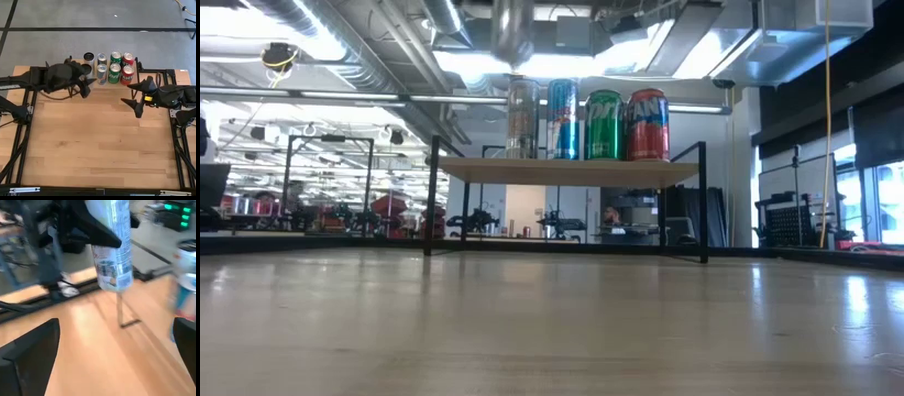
<question>Tell me how much farther the gripper must advance to line up with the silver can seen at <115, 267>. Answer in mm. Number only.</question>
<answer>165</answer>
<question>vertical offset, wrist-cam image, gripper line to the silver can seen at <115, 267>
Answer in mm. Number only. Use signs: + is up.</question>
<answer>6</answer>
